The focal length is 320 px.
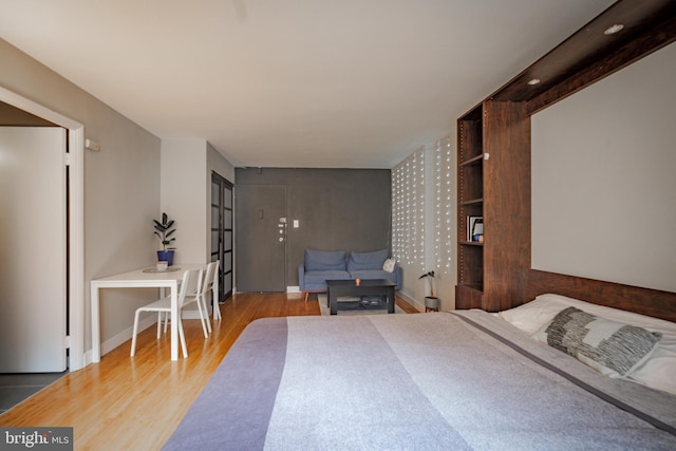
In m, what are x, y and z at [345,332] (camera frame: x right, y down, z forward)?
(0.05, 0.62, 1.84)

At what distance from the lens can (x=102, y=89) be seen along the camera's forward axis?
2.75 metres

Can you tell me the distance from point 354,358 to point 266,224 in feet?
16.2

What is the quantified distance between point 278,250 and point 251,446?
5404 mm

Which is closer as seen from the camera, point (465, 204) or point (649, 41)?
point (649, 41)

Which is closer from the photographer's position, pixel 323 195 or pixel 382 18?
pixel 382 18

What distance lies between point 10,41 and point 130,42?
82 cm

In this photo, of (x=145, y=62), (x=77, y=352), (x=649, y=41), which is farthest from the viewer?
(x=77, y=352)

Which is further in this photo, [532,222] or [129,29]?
[532,222]

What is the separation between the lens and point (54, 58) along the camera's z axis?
2.25 m

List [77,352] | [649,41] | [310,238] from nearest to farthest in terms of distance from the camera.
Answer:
1. [649,41]
2. [77,352]
3. [310,238]

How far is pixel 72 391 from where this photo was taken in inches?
91.3

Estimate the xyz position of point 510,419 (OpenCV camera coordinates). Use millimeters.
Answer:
(526, 591, 965)

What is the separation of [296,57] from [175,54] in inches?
32.1

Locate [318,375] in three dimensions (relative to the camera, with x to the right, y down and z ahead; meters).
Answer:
(-0.08, 0.60, 1.27)

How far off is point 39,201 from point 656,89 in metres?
4.31

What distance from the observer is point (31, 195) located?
2633 mm

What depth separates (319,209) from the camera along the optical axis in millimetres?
6230

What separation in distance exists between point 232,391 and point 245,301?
14.7 ft

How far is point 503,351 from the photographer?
5.07 ft

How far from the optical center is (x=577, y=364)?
142cm

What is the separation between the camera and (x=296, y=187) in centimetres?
618

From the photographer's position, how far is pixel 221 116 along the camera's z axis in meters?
3.35
